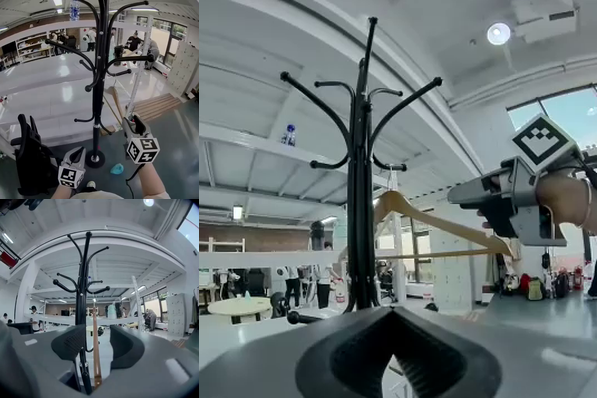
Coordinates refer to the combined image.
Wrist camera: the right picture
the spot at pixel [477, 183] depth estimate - 23.8cm.
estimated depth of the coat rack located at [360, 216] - 30.7cm.
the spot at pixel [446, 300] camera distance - 326.1cm.
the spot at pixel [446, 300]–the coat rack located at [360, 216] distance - 386.9cm.
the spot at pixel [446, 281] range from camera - 337.5cm.
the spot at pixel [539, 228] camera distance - 17.5cm.
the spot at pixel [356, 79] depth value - 109.0cm.
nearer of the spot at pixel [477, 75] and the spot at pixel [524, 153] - The spot at pixel [524, 153].
